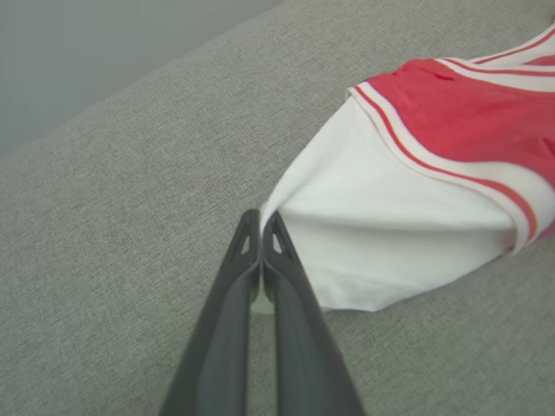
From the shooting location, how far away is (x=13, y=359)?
0.141 meters

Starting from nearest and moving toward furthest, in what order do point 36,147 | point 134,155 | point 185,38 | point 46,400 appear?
point 46,400 → point 134,155 → point 36,147 → point 185,38

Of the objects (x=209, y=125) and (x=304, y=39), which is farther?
(x=304, y=39)

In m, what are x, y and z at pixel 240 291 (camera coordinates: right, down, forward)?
(-0.009, 0.021, 0.071)

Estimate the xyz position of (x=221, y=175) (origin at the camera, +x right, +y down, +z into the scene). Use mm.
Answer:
(-37, -21, 179)

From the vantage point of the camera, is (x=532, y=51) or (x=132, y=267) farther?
(x=532, y=51)

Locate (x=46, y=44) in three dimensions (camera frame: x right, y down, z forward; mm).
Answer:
(-308, -220, 330)

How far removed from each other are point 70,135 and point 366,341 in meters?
0.257

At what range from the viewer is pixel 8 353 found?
143 mm

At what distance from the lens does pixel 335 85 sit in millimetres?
205

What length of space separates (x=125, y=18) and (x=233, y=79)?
0.936 ft

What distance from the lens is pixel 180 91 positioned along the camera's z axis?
218 mm

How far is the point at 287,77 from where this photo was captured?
8.36 inches

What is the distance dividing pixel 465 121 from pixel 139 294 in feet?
0.700

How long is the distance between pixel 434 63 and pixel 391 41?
4.3 centimetres

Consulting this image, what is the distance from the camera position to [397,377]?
0.137m

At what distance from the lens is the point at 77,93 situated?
0.401 metres

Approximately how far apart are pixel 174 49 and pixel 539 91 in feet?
1.507

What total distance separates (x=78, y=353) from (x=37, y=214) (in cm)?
10.1

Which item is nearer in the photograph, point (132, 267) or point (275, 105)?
point (132, 267)

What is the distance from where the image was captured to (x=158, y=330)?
145mm

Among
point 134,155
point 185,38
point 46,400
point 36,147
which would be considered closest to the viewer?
point 46,400

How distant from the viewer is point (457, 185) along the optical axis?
152mm
